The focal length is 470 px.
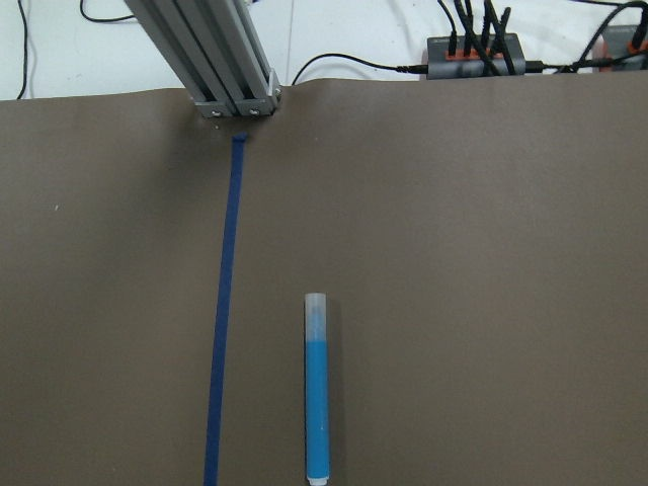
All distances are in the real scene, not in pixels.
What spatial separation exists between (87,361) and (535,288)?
0.350 meters

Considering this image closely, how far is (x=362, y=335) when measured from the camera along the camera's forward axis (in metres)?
0.348

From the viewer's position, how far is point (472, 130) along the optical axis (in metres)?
0.373

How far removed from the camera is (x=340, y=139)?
38.8 centimetres

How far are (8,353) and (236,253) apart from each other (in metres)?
0.208

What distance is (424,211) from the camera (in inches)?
14.31

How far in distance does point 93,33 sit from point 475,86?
48.4 centimetres

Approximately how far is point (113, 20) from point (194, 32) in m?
0.362

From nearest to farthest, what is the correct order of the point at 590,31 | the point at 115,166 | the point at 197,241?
the point at 197,241, the point at 115,166, the point at 590,31

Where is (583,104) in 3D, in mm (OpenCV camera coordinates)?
(203, -107, 365)

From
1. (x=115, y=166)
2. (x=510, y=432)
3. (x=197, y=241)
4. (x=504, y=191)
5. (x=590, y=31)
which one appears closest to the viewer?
(x=510, y=432)

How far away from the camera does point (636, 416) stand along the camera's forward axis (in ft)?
1.014

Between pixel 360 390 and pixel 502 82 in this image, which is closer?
pixel 360 390

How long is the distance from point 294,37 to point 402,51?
0.127m

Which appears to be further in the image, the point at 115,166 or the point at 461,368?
the point at 115,166

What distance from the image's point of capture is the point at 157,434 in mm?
352

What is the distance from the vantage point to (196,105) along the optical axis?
39.1 centimetres

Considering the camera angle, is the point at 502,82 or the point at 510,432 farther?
the point at 502,82

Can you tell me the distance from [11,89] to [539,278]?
642mm

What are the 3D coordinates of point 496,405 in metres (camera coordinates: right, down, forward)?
(0.119, 0.114, 0.323)

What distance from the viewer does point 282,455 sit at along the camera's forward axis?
0.336 metres

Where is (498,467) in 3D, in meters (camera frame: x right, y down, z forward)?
(0.117, 0.152, 0.314)

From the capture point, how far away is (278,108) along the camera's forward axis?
1.320 feet
